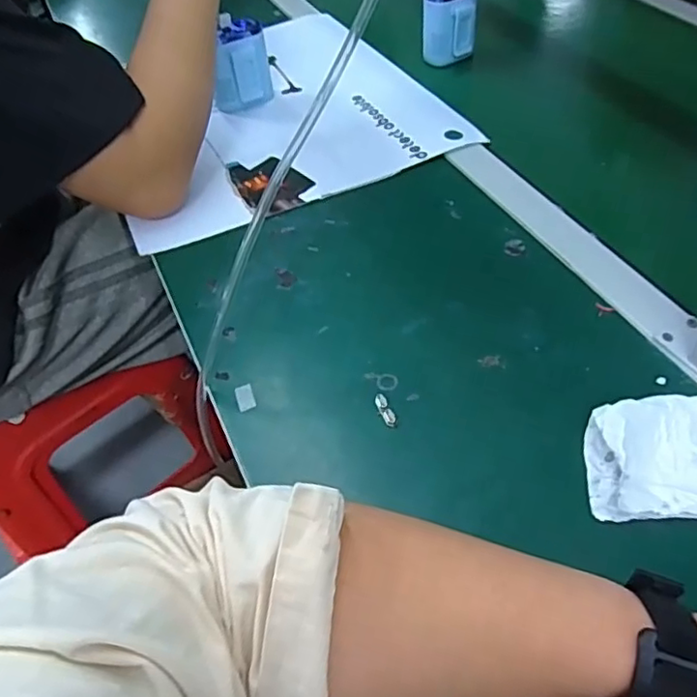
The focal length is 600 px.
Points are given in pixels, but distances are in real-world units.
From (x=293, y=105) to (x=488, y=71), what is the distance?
22.81 inches

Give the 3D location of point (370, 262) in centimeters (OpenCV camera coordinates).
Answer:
(1.9, -7.2, 50.4)

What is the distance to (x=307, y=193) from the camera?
57.0 centimetres

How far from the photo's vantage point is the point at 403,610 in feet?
0.86

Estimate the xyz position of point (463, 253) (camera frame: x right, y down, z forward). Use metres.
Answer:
(0.097, -0.080, 0.501)

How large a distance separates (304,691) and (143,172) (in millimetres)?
424

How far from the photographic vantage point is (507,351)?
430 millimetres

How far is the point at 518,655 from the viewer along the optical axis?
0.25 meters

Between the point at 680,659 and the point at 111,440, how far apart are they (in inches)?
48.97

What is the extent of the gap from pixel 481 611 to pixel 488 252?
31.6cm

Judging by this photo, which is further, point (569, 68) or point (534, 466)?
point (569, 68)

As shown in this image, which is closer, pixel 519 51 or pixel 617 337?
pixel 617 337

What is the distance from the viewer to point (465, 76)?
1149 millimetres

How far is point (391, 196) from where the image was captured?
56.4cm

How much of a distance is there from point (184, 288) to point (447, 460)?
0.26 metres

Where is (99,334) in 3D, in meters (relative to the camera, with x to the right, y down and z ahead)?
(-0.283, -0.016, 0.713)

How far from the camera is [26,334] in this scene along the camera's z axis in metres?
0.66

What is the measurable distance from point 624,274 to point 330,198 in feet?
0.89

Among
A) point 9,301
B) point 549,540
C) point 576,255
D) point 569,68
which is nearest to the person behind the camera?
point 549,540

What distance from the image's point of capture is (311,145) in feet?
2.08

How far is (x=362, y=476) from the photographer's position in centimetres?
37.8

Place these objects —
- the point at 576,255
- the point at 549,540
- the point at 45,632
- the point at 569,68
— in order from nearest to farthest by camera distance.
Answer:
the point at 45,632, the point at 549,540, the point at 576,255, the point at 569,68
